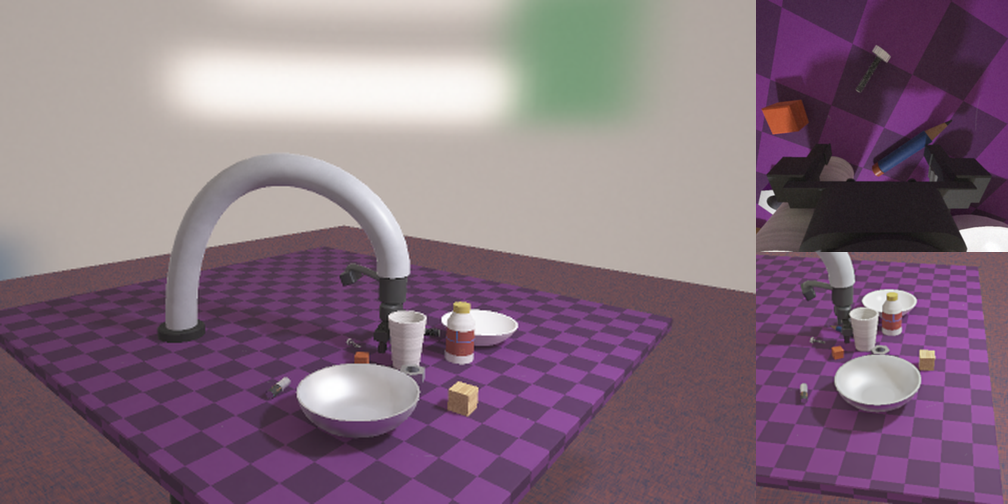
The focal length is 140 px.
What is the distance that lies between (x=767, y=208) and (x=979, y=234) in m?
0.282

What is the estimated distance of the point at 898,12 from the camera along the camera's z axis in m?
0.104

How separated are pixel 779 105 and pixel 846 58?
0.217 feet

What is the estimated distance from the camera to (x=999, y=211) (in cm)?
19.9

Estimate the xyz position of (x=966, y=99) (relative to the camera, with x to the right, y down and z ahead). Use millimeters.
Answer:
(78, -25, 133)

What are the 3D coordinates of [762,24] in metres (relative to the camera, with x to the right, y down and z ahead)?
(-0.090, -0.077, 0.101)

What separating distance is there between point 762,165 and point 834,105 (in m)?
0.111

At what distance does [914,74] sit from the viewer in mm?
122

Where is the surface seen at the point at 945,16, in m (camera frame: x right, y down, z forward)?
(0.047, -0.082, 0.107)

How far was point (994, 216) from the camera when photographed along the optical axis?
20.2 centimetres

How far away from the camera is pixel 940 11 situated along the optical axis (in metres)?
0.106

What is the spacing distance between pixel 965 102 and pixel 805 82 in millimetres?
146

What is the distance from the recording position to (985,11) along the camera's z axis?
0.352ft

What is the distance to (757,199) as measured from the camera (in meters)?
0.171

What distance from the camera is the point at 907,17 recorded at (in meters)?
0.106

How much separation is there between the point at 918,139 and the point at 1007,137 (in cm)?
9.8

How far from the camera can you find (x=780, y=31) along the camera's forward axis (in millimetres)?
104
